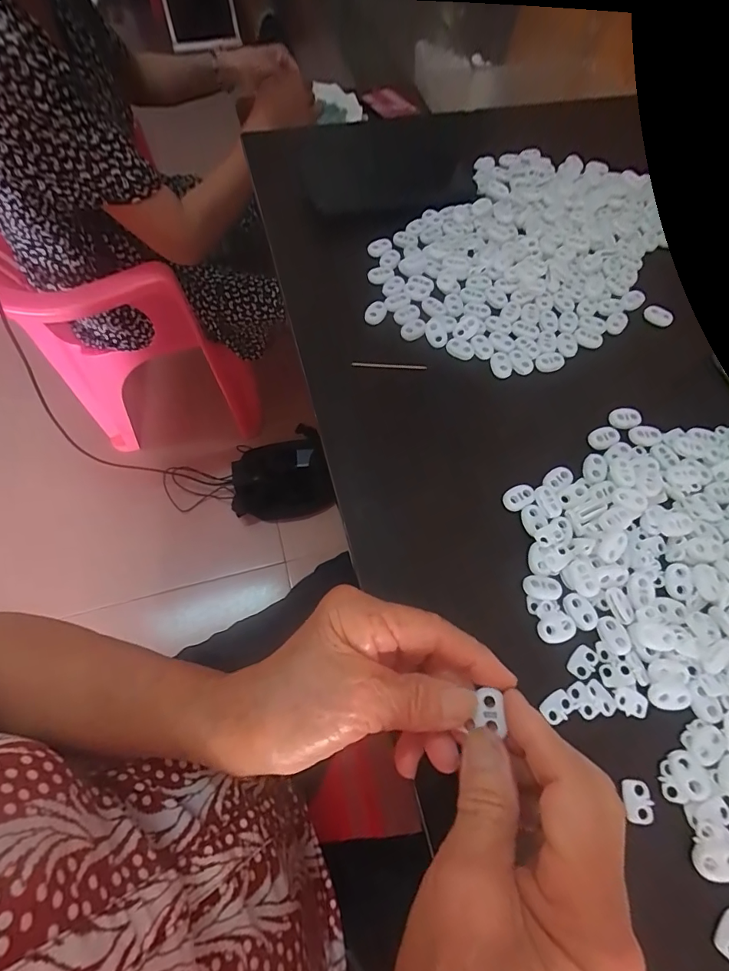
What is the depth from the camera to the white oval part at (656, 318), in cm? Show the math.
Edges: (644, 310), (672, 322)
True size across the line of sight ~ 2.6 cm
Apparent size = sqrt((672 - 644)**2 + (322 - 310)**2) = 30 px
Focal length ~ 450 px
Depth = focal length * true size / apparent size = 450 * 2.6 / 30 = 39.0 cm
